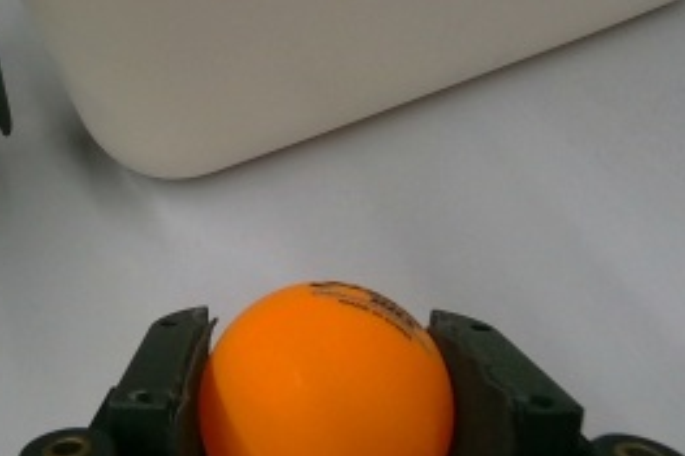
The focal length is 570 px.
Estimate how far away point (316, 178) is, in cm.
18.9
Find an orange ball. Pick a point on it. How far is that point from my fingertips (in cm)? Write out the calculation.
Where the fingertips would meet: at (306, 342), depth ~ 11.2 cm
Orange ball: at (326, 405), depth ~ 6.4 cm
Forward = object depth - fingertip depth = 6.4 - 11.2 = -4.8 cm
Right of the fingertips ~ -0.1 cm
Down from the fingertips ~ 0.4 cm
Total distance = sqrt(forward**2 + right**2 + down**2) = sqrt((-4.8)**2 + (-0.1)**2 + 0.4**2) = 4.8 cm
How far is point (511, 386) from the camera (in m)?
0.068
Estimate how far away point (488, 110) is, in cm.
19.7
